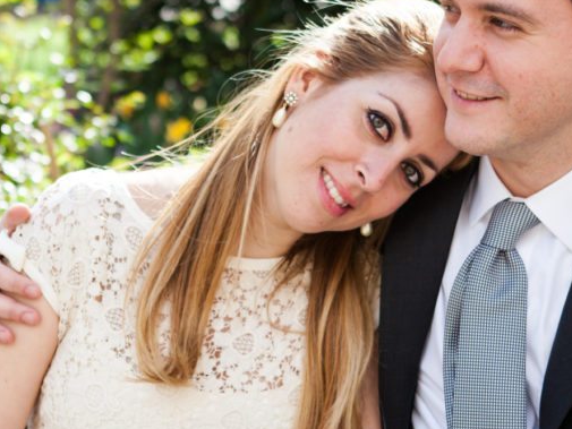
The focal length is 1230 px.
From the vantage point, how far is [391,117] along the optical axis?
8.12 ft

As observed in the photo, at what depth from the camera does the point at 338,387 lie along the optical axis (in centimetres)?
256

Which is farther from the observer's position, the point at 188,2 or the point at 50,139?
the point at 188,2

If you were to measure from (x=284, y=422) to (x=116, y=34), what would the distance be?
2960 millimetres

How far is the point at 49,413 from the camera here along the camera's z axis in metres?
2.58

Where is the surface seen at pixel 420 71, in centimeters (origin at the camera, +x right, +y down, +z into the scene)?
(28, -29, 252)

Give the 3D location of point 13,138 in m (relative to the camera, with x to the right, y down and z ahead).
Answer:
(-0.80, -0.22, 3.60)

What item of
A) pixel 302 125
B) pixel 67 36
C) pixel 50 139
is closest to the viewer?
pixel 302 125

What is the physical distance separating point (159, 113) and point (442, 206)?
10.3 feet

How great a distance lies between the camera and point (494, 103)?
93.8 inches

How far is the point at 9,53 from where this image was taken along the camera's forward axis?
157 inches

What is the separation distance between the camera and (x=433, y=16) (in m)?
2.62

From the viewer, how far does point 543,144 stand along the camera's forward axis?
2482 mm

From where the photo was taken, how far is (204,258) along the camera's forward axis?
2.57 metres

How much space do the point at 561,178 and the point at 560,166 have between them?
0.02 m

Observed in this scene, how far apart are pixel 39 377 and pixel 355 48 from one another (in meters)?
0.96

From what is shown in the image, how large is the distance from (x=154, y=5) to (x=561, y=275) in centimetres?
332

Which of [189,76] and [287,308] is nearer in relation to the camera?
[287,308]

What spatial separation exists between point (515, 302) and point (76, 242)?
0.92m

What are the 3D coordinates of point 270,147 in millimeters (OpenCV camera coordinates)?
(-34, -142, 2607)

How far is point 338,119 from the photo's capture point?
2.48 meters

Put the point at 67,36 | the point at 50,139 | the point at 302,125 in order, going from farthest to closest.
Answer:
the point at 67,36
the point at 50,139
the point at 302,125

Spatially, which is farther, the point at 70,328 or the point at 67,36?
the point at 67,36
